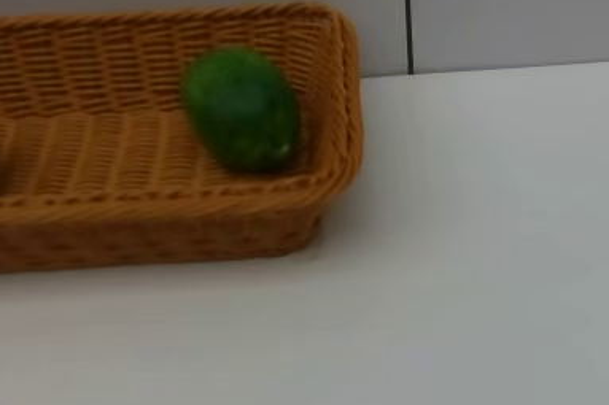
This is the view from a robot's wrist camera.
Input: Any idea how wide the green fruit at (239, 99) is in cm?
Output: About 6.1 centimetres.
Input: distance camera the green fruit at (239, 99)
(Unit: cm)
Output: Somewhere near 55.9 centimetres.
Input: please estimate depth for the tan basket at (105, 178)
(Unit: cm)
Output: Somewhere near 58.8 centimetres.
